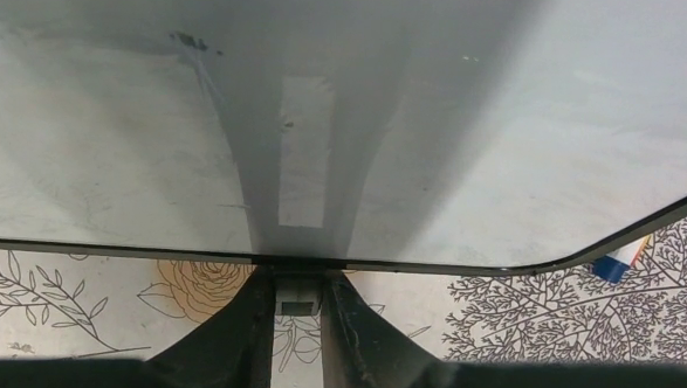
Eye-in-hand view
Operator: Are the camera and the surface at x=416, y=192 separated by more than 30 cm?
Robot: no
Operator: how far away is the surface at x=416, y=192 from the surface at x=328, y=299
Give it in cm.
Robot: 3.2
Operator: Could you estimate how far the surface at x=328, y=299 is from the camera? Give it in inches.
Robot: 4.5
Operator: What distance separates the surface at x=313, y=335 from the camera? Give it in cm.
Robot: 16.6
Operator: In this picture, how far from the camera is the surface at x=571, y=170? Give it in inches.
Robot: 3.9
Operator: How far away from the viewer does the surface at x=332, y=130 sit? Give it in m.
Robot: 0.084
